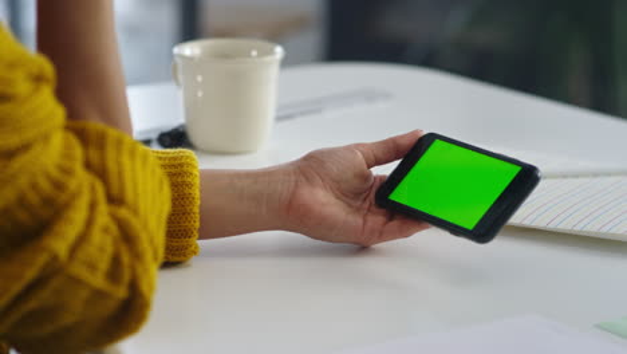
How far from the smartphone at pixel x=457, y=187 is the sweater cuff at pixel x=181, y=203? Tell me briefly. Around 21.2 cm, point to point.
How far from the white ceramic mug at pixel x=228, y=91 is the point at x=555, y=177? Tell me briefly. Around 32.1 cm, point to point.
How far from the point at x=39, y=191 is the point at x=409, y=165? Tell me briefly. Around 31.7 cm, point to point.
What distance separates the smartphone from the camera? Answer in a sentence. It's 90.6 cm away.
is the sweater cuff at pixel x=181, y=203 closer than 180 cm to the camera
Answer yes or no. yes
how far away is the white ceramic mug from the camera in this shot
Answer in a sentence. Its depth is about 114.2 cm.
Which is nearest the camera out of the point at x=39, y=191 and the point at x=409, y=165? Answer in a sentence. The point at x=39, y=191 is nearer.
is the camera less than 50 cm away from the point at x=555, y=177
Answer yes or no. no
